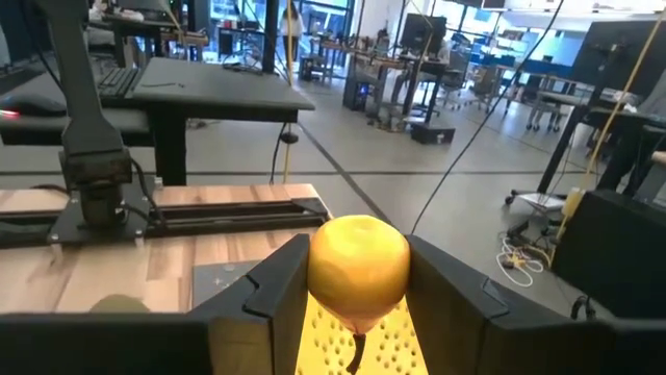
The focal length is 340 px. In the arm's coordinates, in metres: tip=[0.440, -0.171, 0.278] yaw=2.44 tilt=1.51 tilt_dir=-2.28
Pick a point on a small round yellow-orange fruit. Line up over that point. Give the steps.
Small round yellow-orange fruit: pixel (358, 259)
Where the gripper would land: (364, 248)
Gap right in the picture ≈ -0.005 m
Gap up in the picture ≈ -0.015 m
Picture right, in the arm's axes = (cos(yaw), sin(yaw)) = (cos(2.44), sin(2.44)) = (-0.764, 0.645)
Picture up, in the arm's axes = (-sin(yaw), cos(yaw)) = (-0.645, -0.764)
Move = gap right × picture right + gap up × picture up = -0.005 × (-0.764, 0.645) + (-0.015) × (-0.645, -0.764) = (0.013, 0.008) m
New position = tip + move = (0.440, -0.171) + (0.013, 0.008) = (0.453, -0.163) m
Distance to move = √(0.013² + 0.008²) = 0.015 m
Lined up before moving (within 0.02 m)? 0.015 < 0.02, so yes
